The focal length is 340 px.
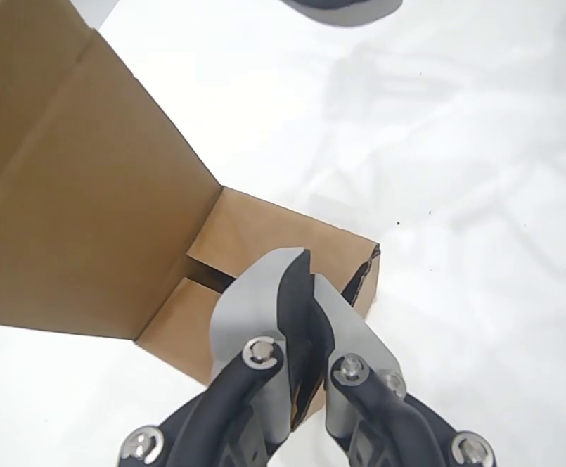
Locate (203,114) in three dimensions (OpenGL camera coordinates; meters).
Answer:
(-0.064, 0.096, -0.291)

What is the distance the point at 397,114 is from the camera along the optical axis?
24.8 centimetres

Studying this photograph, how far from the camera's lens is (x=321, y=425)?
7.15 inches

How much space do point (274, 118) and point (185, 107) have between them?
8.0 cm

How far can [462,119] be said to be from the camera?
0.234 meters

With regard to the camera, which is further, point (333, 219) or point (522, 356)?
point (333, 219)

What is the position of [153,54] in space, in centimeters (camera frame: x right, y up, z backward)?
(-11.8, 16.2, -33.1)

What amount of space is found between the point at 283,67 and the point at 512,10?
18.1 cm

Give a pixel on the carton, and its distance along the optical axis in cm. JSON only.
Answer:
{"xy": [273, 238], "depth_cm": 14.3}

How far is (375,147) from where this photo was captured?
24.2 centimetres

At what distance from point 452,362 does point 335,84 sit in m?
0.215

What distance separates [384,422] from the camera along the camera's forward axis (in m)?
0.067

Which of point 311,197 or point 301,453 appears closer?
point 301,453

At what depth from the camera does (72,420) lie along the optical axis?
22.1cm

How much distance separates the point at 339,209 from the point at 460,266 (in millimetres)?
85

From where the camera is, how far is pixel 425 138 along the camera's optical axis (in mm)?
235

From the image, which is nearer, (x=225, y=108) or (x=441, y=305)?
(x=441, y=305)

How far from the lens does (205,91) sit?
299mm
